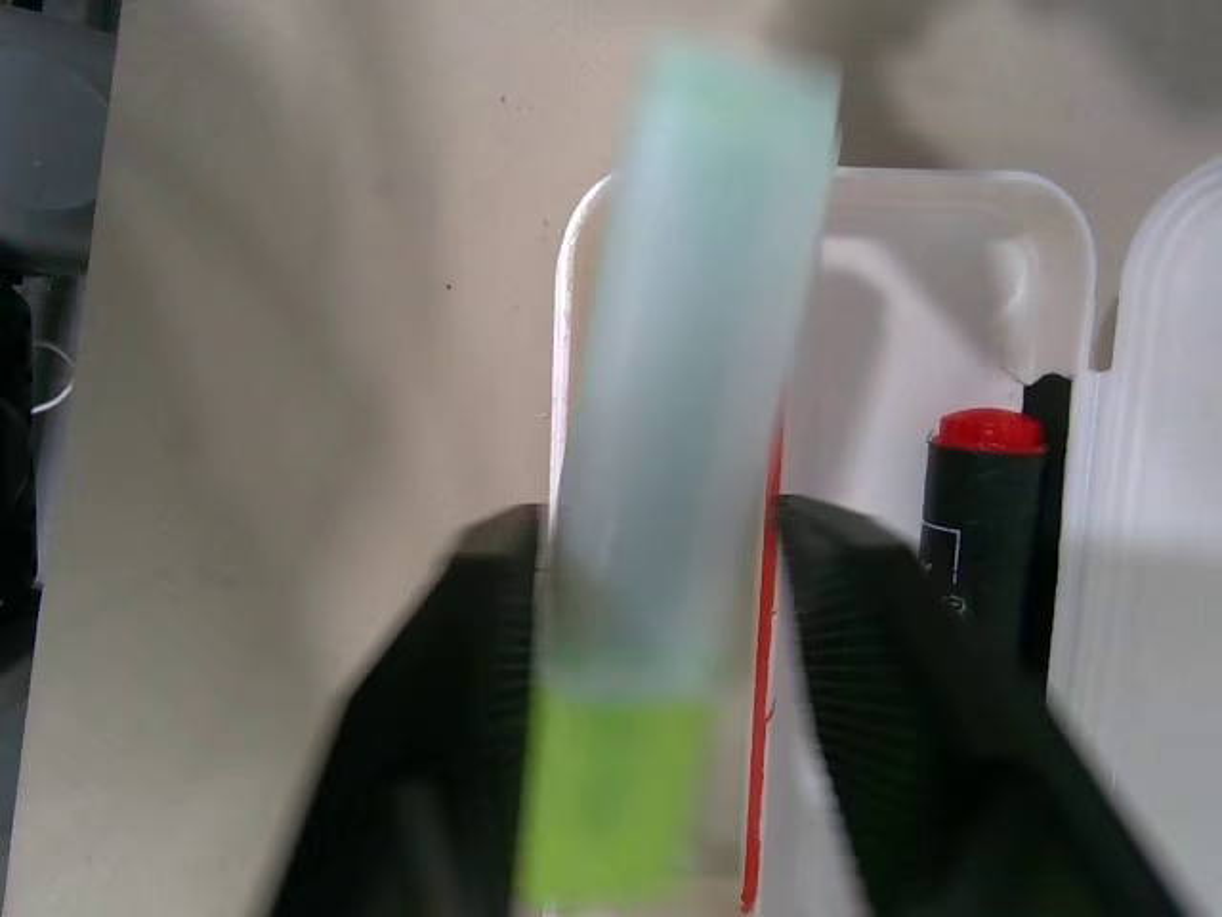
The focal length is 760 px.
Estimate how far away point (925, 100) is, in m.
0.14
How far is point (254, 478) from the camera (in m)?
0.15
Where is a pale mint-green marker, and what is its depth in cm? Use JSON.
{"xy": [678, 383], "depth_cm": 8.7}
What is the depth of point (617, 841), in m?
0.10
